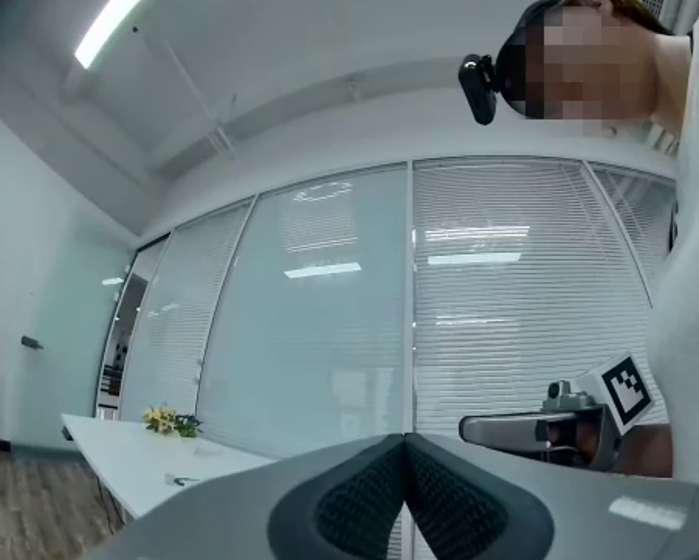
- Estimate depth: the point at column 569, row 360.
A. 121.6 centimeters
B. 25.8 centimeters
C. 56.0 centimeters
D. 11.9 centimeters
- C
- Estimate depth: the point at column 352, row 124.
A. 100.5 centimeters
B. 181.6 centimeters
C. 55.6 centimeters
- B
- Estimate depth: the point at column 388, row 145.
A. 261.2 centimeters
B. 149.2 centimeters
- B
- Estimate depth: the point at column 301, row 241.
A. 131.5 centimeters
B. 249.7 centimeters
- A
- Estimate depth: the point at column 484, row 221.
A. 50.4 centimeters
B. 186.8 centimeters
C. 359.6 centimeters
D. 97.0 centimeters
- D
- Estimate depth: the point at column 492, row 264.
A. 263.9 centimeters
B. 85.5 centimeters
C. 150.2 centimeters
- B
